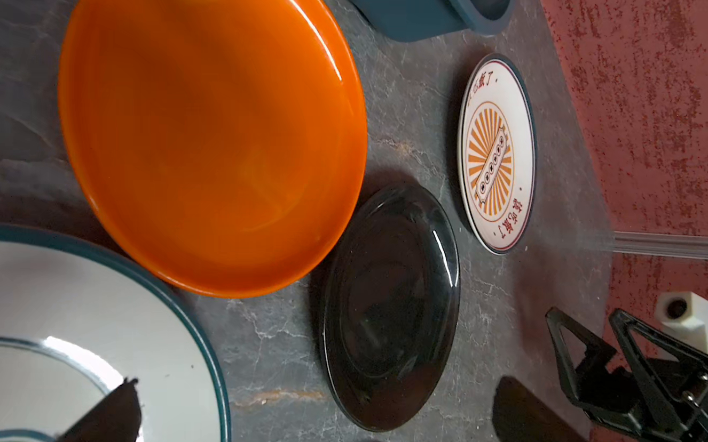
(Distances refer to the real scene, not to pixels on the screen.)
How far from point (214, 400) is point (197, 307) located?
0.037m

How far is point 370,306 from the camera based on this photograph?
24.5 cm

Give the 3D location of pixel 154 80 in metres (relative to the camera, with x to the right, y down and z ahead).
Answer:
(-0.078, -0.051, 0.130)

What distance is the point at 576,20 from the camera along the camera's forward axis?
530 mm

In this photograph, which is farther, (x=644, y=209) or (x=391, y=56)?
(x=644, y=209)

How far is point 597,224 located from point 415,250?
2.039 feet

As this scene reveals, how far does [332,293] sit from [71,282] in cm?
12.4

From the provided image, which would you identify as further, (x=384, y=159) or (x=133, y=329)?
(x=384, y=159)

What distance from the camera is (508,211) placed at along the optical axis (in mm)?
401

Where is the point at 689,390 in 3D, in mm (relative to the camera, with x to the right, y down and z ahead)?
(250, 117, 308)

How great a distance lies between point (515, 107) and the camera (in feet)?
1.318

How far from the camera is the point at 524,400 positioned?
0.296 ft

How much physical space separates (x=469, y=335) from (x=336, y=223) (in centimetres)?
22.3

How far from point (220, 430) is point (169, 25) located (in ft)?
0.517

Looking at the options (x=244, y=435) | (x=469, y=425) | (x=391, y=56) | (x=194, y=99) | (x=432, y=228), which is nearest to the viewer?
(x=194, y=99)

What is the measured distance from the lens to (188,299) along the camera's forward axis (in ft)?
0.518

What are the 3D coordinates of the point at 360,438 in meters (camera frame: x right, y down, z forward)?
(0.002, 0.133, 0.250)

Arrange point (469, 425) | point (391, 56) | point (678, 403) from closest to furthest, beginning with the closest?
point (391, 56) → point (678, 403) → point (469, 425)

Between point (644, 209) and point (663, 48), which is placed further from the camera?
point (644, 209)

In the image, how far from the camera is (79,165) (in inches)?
4.25

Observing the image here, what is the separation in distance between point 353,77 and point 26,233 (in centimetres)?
16.4

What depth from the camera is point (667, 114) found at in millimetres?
604

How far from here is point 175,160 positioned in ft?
0.456
